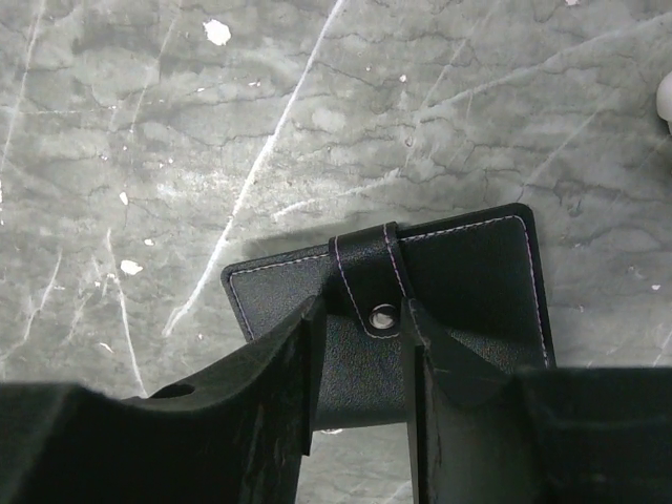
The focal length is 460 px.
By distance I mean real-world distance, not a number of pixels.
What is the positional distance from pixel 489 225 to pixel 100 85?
13.0 cm

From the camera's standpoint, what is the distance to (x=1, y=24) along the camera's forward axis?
0.482 ft

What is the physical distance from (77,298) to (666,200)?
0.719 ft

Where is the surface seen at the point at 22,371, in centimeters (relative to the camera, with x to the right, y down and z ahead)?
(-14.5, 5.5, 22.5)

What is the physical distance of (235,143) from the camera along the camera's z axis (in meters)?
0.149

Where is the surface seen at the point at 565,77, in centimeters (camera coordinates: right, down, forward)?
(6.4, -4.9, 12.0)

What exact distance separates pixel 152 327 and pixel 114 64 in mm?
102

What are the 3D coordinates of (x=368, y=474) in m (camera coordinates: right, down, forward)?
(0.015, 0.105, 0.214)

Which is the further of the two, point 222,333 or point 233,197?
point 222,333

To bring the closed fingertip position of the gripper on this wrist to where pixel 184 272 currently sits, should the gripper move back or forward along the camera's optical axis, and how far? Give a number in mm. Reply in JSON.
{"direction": "forward", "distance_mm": 29}

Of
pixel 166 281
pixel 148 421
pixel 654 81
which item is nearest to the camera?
pixel 148 421

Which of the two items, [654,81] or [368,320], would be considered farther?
[368,320]

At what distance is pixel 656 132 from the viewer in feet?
0.398

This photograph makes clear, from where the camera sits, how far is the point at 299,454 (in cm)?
12.2

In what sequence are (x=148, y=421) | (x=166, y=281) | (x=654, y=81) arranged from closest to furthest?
(x=148, y=421)
(x=654, y=81)
(x=166, y=281)

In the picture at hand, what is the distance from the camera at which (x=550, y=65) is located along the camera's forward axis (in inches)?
4.70

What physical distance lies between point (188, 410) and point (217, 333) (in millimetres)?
138

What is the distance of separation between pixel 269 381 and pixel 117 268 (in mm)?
118

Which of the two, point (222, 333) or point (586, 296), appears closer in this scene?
point (586, 296)

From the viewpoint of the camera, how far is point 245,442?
0.247ft

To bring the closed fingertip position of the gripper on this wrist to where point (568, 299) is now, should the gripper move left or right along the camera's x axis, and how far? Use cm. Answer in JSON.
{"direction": "right", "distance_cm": 7.2}

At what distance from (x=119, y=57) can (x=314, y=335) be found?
104 mm

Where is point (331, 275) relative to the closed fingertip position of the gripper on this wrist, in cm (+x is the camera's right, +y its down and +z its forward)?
(-1.0, -1.0, 0.7)

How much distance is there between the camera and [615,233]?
13.7 cm

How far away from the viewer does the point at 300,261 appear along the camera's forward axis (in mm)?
157

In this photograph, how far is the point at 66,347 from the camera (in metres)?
0.211

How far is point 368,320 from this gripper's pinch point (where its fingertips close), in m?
0.010
